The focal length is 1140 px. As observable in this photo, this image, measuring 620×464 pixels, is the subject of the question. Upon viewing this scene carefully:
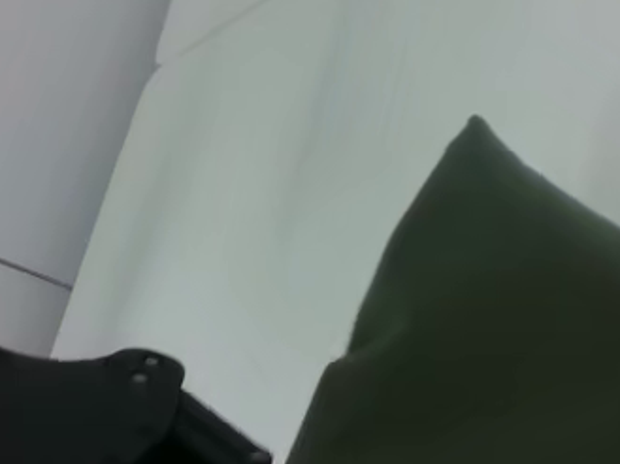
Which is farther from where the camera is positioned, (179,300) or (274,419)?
(179,300)

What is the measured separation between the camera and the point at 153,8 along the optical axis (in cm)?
112.9

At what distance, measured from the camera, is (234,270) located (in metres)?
0.71

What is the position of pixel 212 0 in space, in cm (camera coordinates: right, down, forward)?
(-8.3, -19.6, 97.3)

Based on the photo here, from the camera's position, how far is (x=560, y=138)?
0.47m

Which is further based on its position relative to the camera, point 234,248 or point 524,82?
point 234,248

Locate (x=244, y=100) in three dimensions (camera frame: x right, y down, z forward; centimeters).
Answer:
(-4.7, -9.3, 81.1)

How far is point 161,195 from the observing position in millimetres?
897

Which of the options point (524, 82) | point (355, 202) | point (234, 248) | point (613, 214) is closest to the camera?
point (613, 214)

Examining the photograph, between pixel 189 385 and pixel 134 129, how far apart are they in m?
0.39

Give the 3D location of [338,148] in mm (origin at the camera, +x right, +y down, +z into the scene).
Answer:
(16, -48, 648)

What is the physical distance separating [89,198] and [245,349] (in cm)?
48.1

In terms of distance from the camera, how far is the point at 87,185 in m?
1.09

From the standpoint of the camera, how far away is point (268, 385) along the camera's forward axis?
2.004 feet

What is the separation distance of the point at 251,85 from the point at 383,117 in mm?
218

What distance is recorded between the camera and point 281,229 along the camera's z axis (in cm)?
67.3

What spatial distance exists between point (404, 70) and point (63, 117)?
0.55 metres

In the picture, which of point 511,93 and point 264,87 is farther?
point 264,87

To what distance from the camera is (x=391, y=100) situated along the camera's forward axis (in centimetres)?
61.5

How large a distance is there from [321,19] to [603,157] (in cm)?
33.9

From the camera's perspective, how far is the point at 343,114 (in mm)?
658

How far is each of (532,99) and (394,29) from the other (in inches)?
6.41

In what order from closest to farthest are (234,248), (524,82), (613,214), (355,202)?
(613,214) < (524,82) < (355,202) < (234,248)
